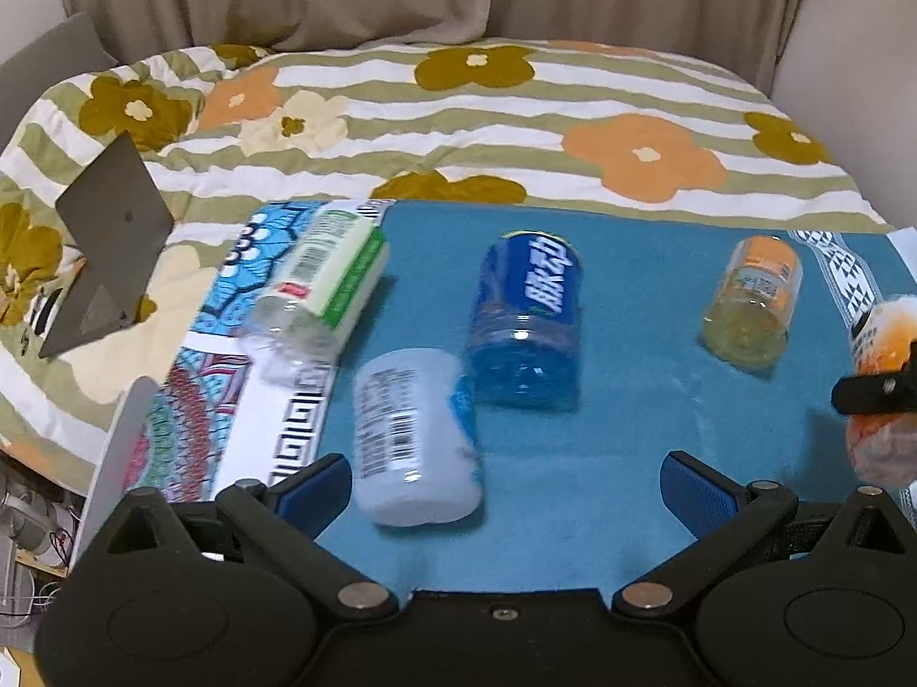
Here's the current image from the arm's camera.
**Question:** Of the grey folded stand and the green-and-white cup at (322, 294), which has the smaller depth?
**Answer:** green-and-white cup

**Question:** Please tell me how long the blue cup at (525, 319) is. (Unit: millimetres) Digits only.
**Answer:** 103

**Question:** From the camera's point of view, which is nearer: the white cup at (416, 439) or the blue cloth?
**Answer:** white cup

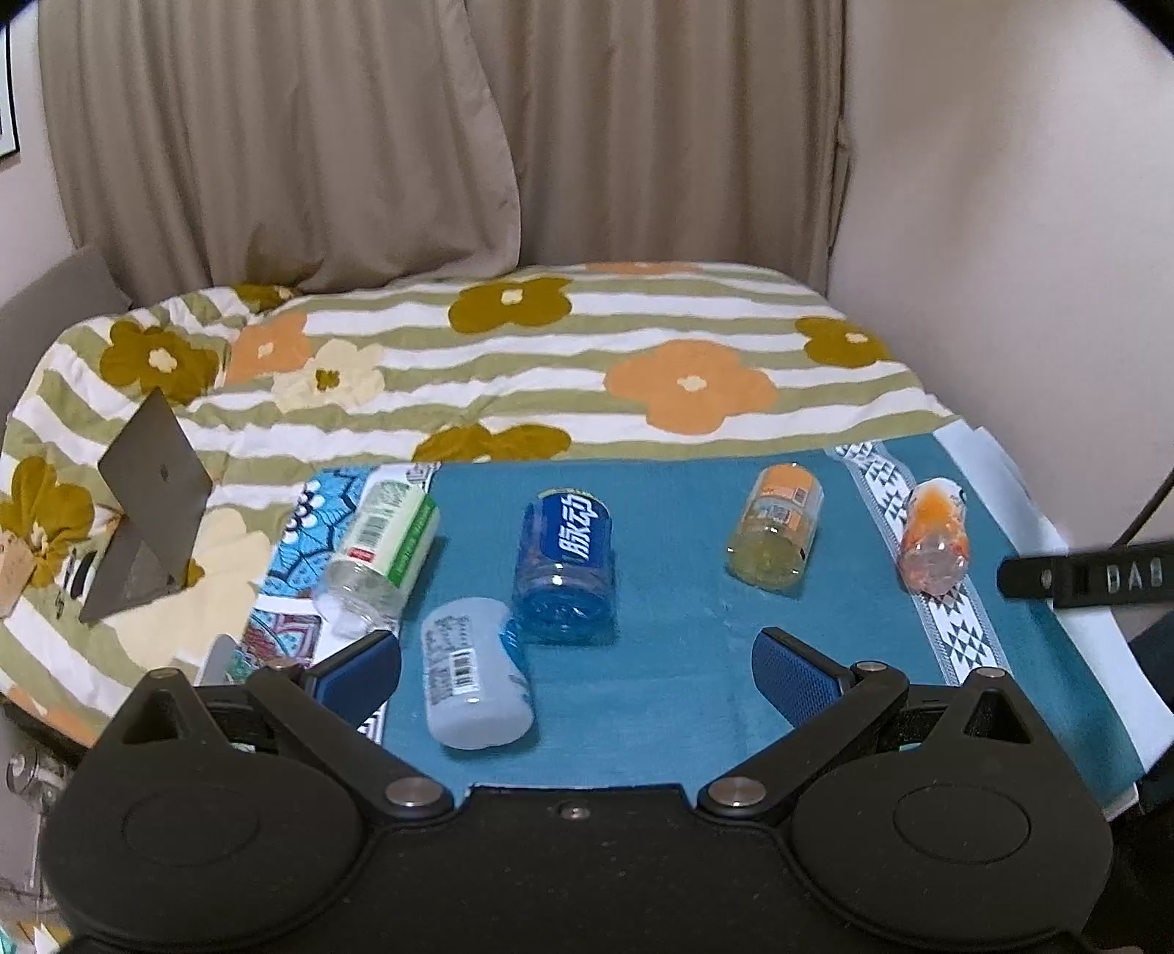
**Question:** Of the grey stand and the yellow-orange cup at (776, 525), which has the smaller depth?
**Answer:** yellow-orange cup

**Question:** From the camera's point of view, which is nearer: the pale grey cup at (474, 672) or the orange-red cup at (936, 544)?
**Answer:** pale grey cup

